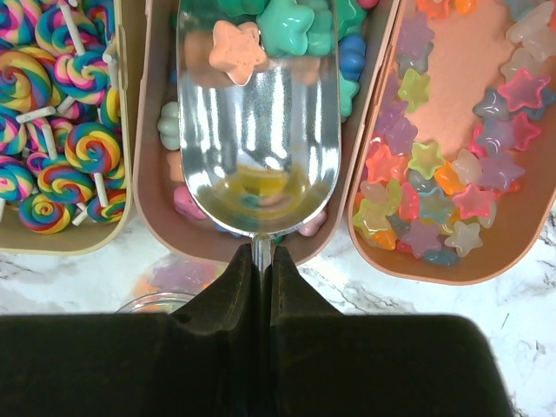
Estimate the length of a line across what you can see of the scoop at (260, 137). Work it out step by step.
True size ≈ 6.0 cm
Endpoints: (180, 137), (340, 137)
Apparent size = 340 - 180 = 160 px
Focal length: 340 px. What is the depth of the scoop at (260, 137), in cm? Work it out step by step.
Distance from the camera = focal length · true size / apparent size = 340 · 6.0 / 160 = 12.8 cm
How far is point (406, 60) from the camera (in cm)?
17.2
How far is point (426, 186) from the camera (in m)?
0.192
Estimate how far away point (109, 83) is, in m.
0.157
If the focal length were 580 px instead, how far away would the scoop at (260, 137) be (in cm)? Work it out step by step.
Distance from the camera = focal length · true size / apparent size = 580 · 6.0 / 160 = 21.8 cm
